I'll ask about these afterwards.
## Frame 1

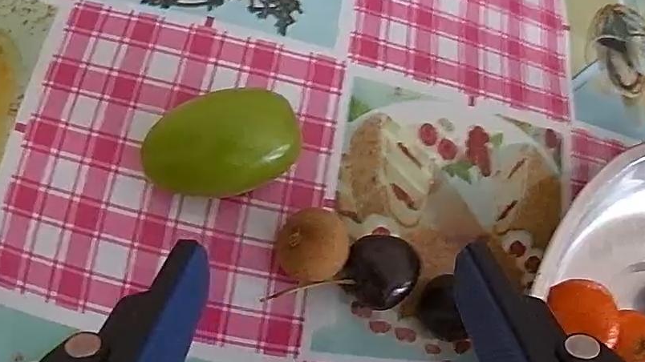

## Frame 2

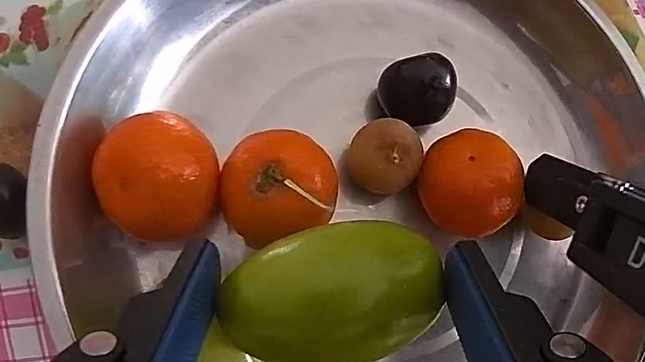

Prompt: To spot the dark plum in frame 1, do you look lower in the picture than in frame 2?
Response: Yes.

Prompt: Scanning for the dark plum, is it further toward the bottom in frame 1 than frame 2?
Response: Yes.

